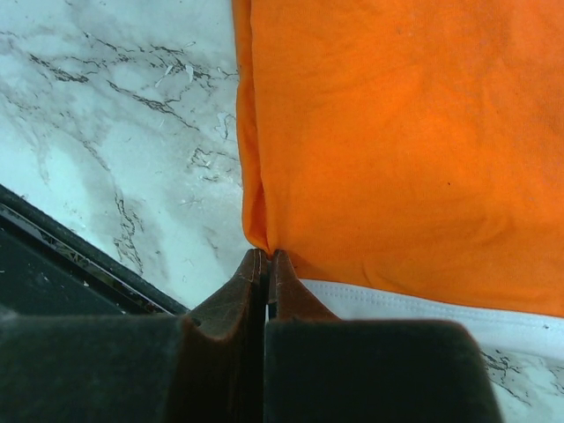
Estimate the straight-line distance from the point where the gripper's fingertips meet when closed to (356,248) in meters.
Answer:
0.04

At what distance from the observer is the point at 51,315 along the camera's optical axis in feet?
0.62

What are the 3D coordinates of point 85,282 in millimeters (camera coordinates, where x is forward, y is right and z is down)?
(183, -107, 36)

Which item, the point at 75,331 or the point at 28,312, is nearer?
the point at 75,331

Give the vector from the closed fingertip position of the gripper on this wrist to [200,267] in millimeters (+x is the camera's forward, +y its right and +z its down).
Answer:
(18, -35, 6)

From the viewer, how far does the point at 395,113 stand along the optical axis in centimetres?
13.3

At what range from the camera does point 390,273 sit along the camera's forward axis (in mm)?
148

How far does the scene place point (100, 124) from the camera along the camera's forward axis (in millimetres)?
161

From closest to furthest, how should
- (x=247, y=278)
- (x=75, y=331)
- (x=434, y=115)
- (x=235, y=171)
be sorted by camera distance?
(x=75, y=331) < (x=247, y=278) < (x=434, y=115) < (x=235, y=171)

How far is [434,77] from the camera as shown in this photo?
129mm

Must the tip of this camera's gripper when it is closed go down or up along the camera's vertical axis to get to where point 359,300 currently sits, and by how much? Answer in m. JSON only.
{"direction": "down", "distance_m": 0.020}

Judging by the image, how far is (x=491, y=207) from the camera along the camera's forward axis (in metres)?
0.13

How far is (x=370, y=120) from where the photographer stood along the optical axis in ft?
0.44

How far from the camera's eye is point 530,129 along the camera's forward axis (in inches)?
4.98

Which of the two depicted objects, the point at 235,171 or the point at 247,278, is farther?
the point at 235,171

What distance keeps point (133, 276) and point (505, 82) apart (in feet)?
0.61

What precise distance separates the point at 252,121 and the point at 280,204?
0.114ft

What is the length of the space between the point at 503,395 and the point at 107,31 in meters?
0.24

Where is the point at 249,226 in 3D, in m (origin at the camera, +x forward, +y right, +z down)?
(0.143, -0.014, 0.005)

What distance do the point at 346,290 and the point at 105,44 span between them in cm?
15.4

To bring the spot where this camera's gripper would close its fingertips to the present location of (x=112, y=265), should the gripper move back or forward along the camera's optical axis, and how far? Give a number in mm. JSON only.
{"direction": "forward", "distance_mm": 29}

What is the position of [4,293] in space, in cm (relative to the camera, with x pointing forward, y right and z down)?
(19.1, -15.6, 4.4)

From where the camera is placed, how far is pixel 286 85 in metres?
0.13

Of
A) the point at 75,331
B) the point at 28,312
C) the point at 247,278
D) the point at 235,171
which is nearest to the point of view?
the point at 75,331

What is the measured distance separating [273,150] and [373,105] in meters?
0.04

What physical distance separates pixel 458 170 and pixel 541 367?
0.10 metres

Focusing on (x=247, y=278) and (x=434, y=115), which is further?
(x=434, y=115)
